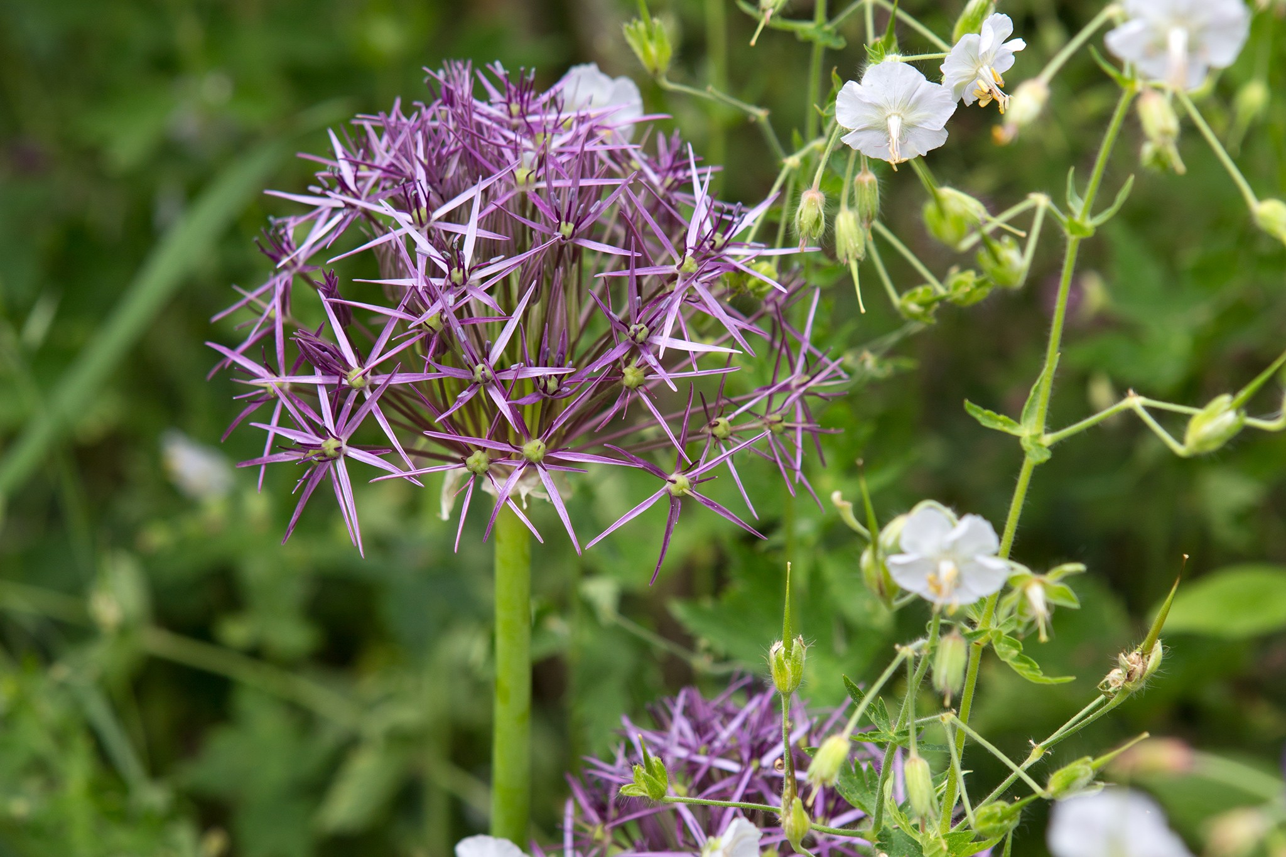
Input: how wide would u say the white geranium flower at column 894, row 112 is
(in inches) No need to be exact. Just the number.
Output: 1
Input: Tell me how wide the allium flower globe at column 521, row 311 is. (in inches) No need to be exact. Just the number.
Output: 6
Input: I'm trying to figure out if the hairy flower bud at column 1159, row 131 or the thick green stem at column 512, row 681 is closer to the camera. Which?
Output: hairy flower bud
